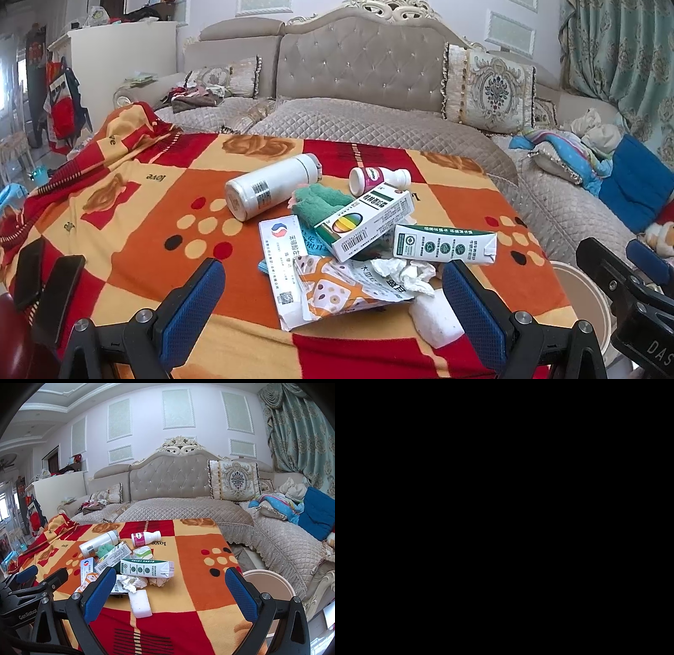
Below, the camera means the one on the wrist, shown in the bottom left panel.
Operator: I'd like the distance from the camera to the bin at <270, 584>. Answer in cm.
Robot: About 34.1 cm.
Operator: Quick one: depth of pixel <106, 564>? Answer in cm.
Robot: Estimated at 27.6 cm.
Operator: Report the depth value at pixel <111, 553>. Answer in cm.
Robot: That's 28.6 cm.
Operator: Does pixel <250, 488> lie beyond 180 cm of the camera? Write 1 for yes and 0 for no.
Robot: 0
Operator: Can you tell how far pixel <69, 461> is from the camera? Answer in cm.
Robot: About 153.0 cm.
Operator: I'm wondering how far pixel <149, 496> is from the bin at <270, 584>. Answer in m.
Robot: Straight line: 1.632 m.
